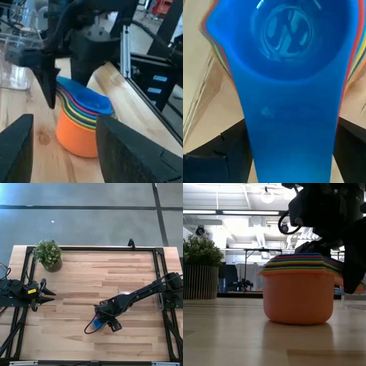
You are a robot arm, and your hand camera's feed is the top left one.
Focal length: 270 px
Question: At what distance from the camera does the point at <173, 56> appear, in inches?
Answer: Approximately 37.1 inches.

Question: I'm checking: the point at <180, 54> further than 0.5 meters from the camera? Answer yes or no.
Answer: Yes.

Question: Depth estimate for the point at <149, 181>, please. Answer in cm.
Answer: Approximately 6.9 centimeters.

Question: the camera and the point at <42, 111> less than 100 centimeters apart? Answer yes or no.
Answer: Yes.

